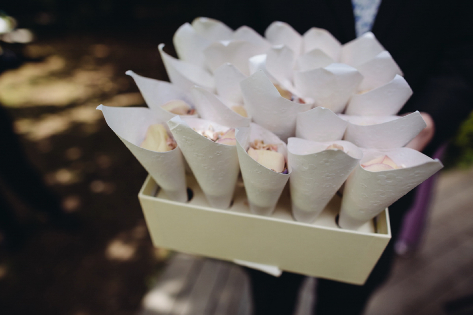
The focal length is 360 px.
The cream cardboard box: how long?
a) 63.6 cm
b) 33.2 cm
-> b
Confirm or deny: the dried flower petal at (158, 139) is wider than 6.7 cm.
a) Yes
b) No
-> b
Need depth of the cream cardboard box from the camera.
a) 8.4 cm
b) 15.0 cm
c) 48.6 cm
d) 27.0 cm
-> c
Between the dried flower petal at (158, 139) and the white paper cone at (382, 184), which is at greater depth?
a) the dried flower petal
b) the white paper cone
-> a
